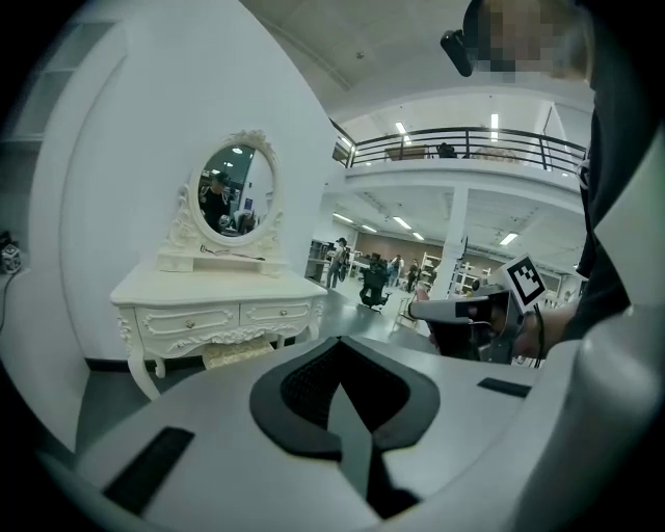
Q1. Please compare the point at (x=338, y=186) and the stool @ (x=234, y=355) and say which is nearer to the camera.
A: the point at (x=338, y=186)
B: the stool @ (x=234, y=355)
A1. B

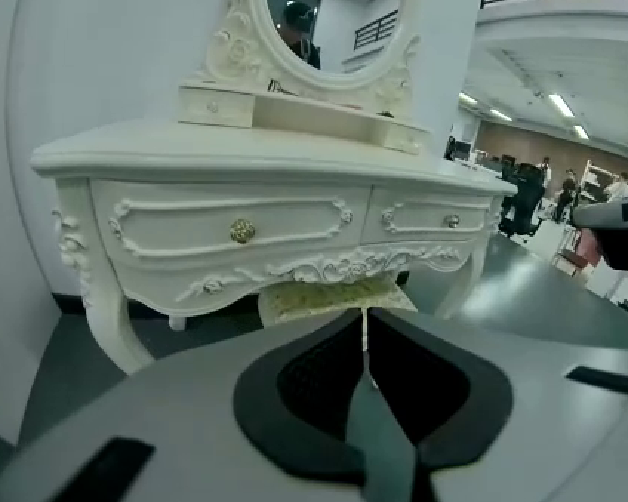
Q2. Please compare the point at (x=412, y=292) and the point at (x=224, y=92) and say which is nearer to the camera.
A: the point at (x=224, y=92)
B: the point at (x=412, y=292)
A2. A

